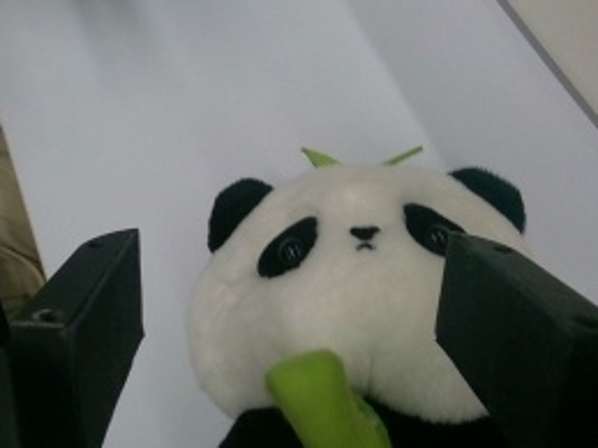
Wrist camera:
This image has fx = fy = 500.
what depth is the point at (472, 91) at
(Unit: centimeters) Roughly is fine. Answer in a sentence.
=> I'd estimate 31 cm.
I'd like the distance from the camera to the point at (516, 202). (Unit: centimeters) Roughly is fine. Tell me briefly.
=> Approximately 22 cm.
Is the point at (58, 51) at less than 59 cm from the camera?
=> yes
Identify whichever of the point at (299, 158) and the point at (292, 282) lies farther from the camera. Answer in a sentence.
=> That would be the point at (299, 158).
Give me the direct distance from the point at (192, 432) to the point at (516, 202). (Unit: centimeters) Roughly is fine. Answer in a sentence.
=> It's about 18 cm.
